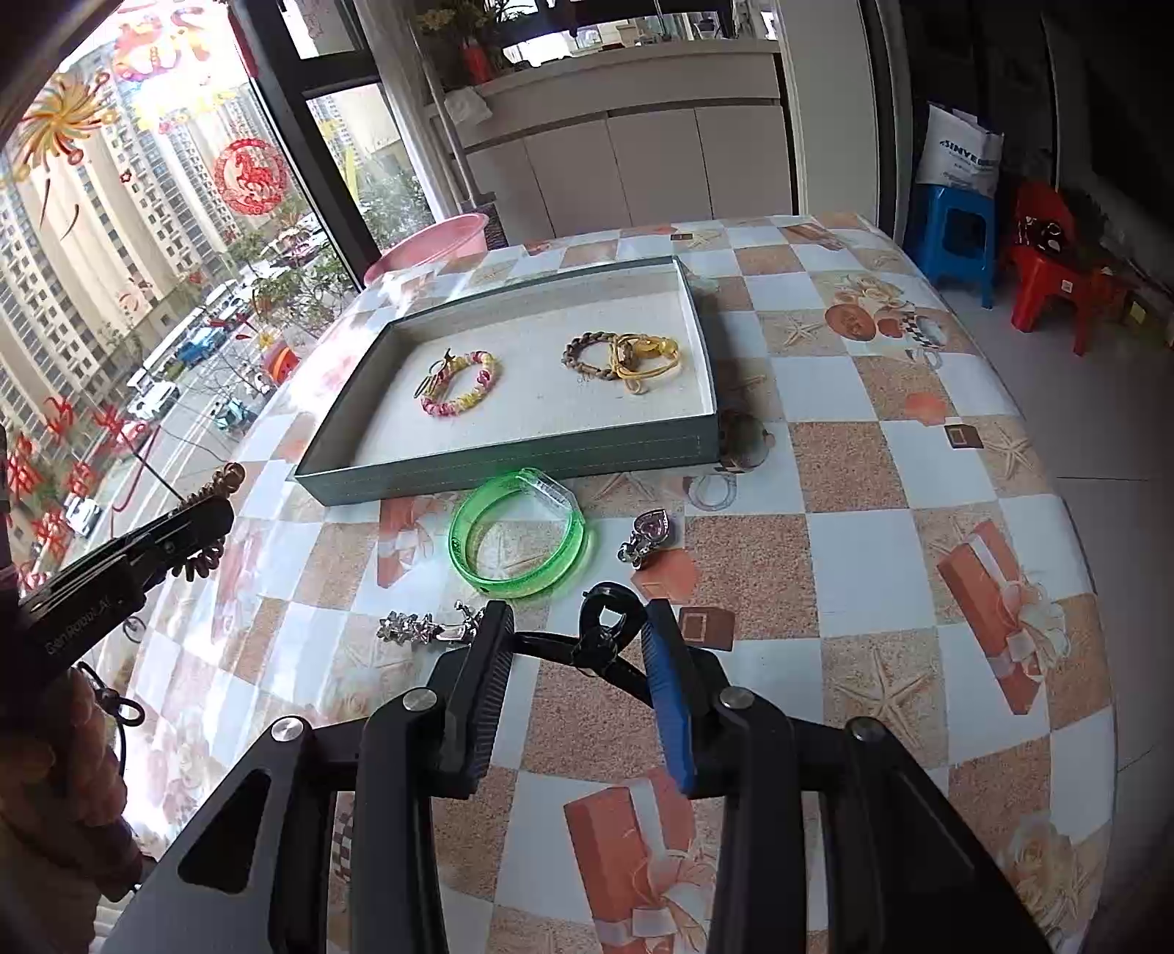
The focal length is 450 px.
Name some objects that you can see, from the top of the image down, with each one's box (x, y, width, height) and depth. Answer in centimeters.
1. pink plastic basin: [364, 213, 125, 73], 114.9 cm
2. gray shallow box: [294, 256, 425, 250], 33.9 cm
3. brown braided bracelet: [562, 332, 73, 48], 33.0 cm
4. yellow bracelet: [609, 334, 71, 59], 30.6 cm
5. pink beaded bracelet: [416, 350, 84, 67], 35.2 cm
6. silver hair clip: [617, 509, 54, 60], 22.3 cm
7. silver heart pendant: [634, 509, 37, 38], 22.4 cm
8. silver hair clip: [376, 602, 108, 43], 22.1 cm

